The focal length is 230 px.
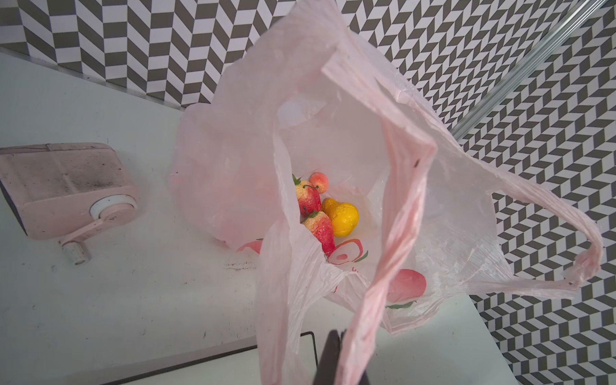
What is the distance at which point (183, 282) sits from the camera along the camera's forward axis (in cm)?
26.9

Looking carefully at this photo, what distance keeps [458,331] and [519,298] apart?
0.227m

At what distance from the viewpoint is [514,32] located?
50.4 cm

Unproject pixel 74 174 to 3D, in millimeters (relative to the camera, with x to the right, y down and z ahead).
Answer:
(-211, -14, 232)

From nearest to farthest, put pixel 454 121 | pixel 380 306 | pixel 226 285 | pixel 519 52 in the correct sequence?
pixel 380 306
pixel 226 285
pixel 519 52
pixel 454 121

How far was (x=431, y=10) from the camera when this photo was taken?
43.3cm

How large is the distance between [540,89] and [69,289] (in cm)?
93.9

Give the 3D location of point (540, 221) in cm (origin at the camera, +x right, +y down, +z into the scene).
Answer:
(58.5, 6.5, 50.9)

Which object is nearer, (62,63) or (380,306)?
(380,306)

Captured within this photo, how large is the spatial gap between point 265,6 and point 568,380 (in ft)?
3.045

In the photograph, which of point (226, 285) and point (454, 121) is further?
point (454, 121)

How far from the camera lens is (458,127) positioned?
0.682 metres

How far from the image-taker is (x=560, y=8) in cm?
48.6

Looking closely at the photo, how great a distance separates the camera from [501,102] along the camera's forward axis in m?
0.612

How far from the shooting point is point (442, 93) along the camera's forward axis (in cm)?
58.1

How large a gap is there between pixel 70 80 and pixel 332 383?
49.1 cm

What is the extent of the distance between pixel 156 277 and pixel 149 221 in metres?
0.069

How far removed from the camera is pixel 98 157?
253 millimetres

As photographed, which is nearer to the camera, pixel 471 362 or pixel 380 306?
pixel 380 306

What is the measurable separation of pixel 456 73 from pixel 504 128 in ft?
0.714

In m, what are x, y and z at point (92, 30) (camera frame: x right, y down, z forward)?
(-0.288, -0.201, 0.356)

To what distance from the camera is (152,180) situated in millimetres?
332

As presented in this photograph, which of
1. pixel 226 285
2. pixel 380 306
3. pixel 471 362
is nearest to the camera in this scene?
pixel 380 306
